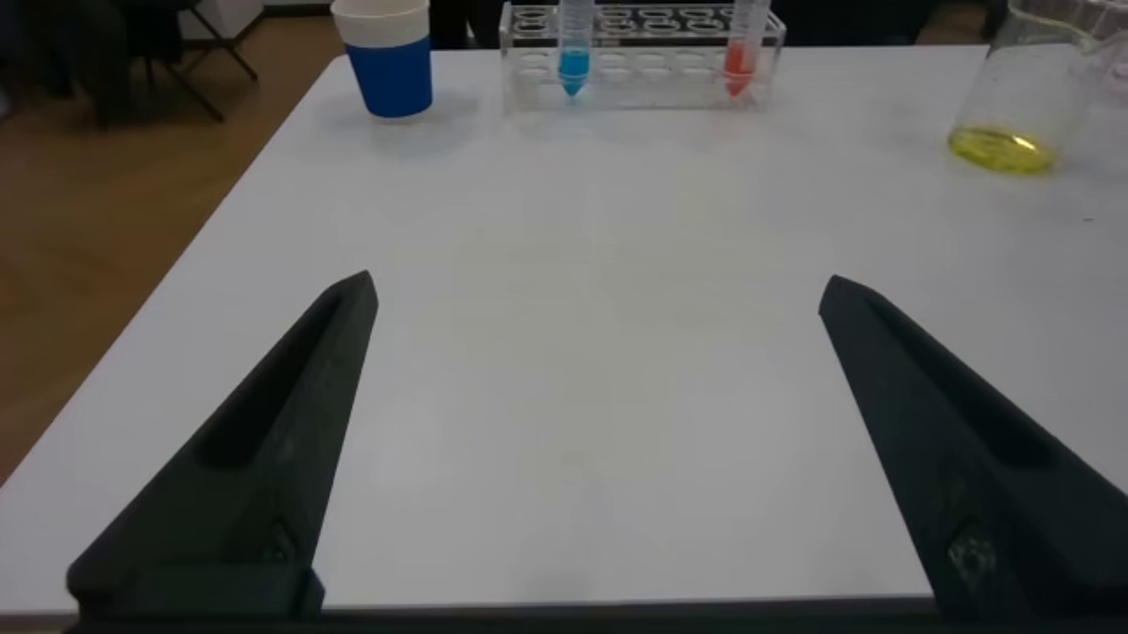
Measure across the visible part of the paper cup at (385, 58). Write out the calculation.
True size: about 6.2 cm
Endpoints: (351, 60), (429, 57)
Apparent size = sqrt((429 - 351)^2 + (60 - 57)^2) = 78 px
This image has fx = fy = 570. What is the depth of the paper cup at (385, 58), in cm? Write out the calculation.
Distance from the camera = focal length * true size / apparent size = 570 * 6.2 / 78 = 45.3 cm
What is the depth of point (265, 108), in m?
2.21
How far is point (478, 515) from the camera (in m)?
0.24
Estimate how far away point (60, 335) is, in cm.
131.4
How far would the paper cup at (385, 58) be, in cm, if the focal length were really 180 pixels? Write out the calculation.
Distance from the camera = focal length * true size / apparent size = 180 * 6.2 / 78 = 14.3 cm
